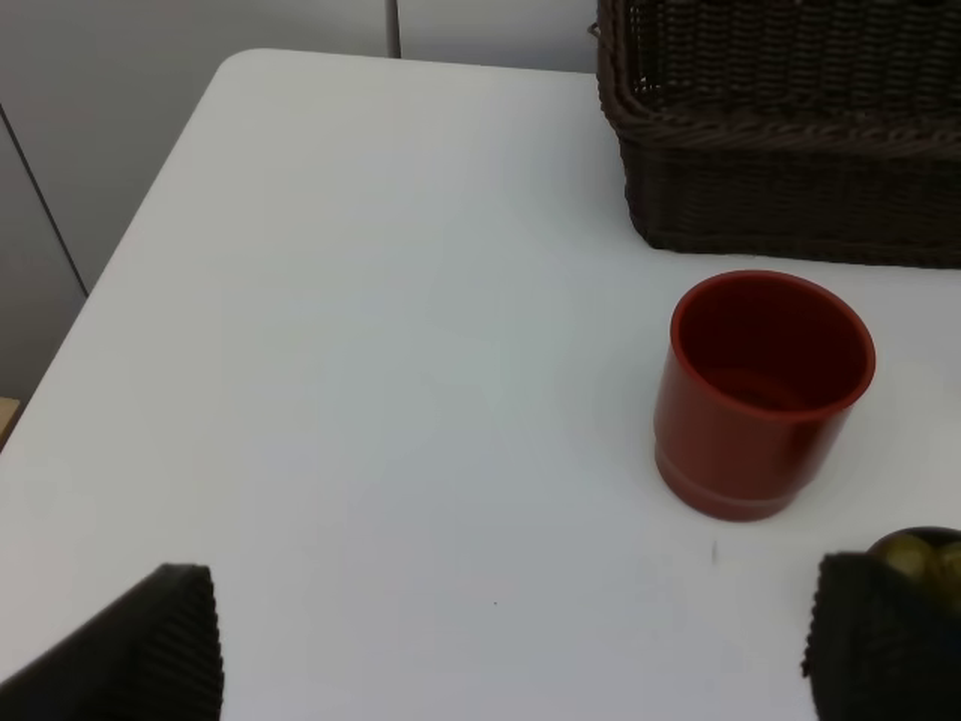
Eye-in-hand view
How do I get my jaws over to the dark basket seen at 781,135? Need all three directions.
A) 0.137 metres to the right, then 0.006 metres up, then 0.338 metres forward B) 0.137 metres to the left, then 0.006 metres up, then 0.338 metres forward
A)
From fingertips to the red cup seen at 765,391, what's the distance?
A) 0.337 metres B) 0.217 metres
A)
